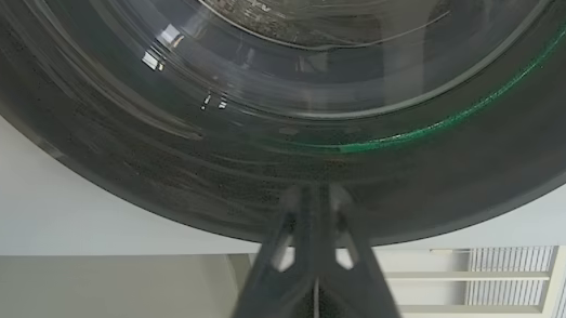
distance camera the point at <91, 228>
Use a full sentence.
The distance from the camera to the point at <91, 228> is 46cm.
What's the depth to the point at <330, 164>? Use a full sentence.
The depth of the point at <330, 164> is 41cm.
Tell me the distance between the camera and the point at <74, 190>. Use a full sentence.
The point at <74, 190> sits 45cm from the camera.
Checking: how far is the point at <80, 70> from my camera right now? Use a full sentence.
The point at <80, 70> has a depth from the camera of 38cm.
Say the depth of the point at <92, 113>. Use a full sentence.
The distance between the lens and the point at <92, 113> is 39cm.
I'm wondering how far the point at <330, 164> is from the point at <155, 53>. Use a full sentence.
The distance from the point at <155, 53> to the point at <330, 164> is 16cm.
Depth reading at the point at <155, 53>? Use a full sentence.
The camera is separated from the point at <155, 53> by 40cm.
